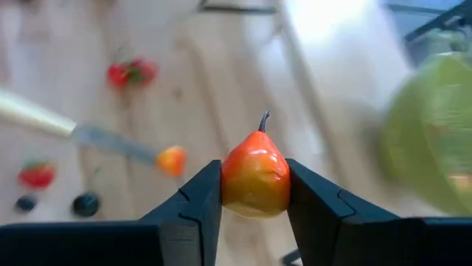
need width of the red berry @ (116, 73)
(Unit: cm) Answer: approximately 2.3 cm
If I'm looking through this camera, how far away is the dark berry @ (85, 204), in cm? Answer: approximately 23.4 cm
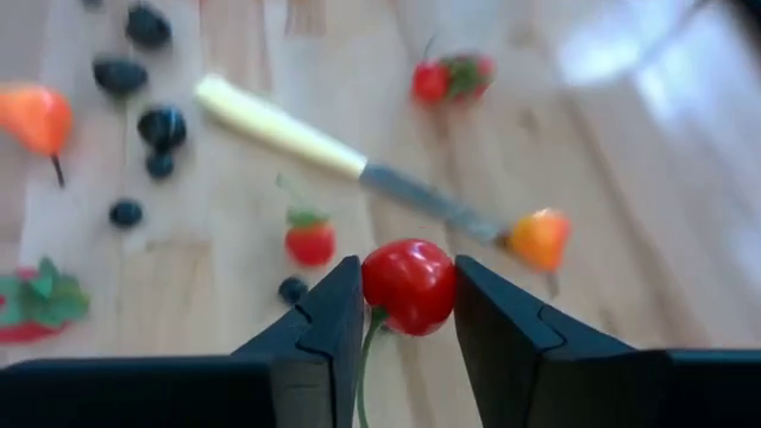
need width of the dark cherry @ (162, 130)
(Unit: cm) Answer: approximately 2.3 cm
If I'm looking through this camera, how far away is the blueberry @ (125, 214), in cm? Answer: approximately 19.4 cm
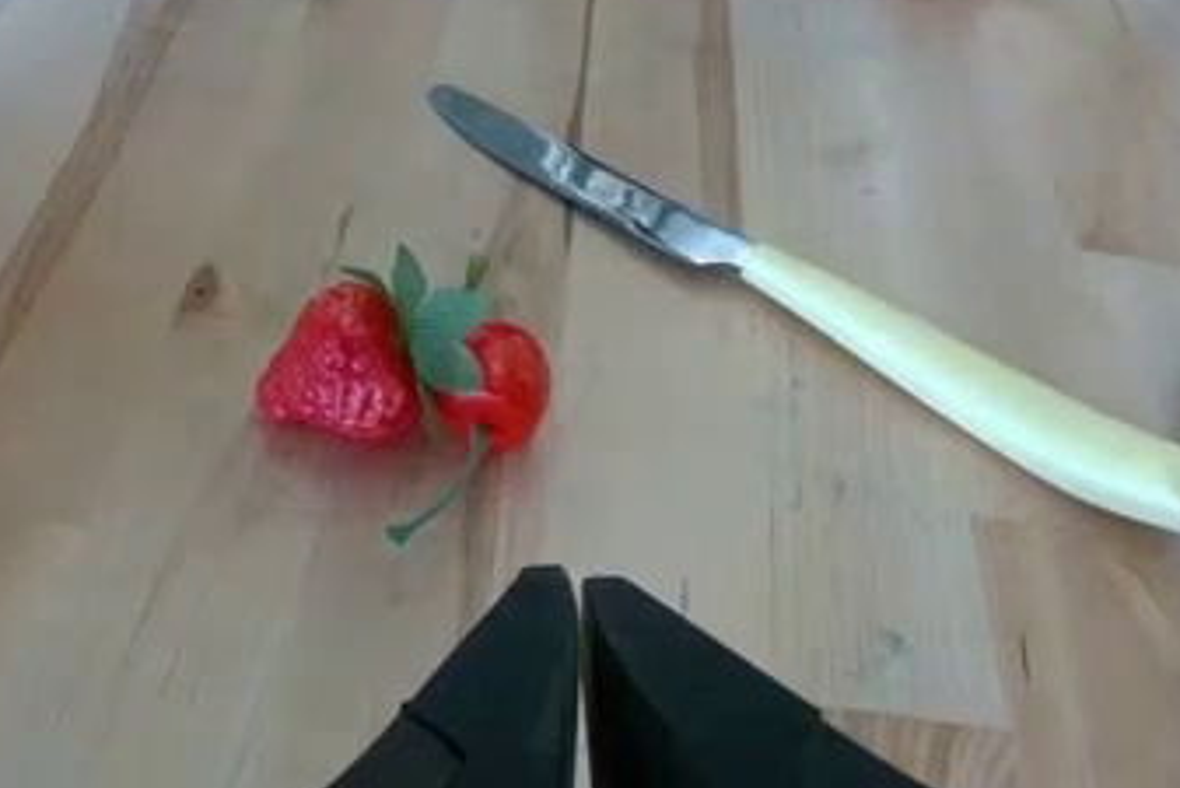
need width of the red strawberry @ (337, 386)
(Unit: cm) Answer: approximately 2.7 cm
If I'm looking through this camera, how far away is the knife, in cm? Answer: approximately 23.0 cm
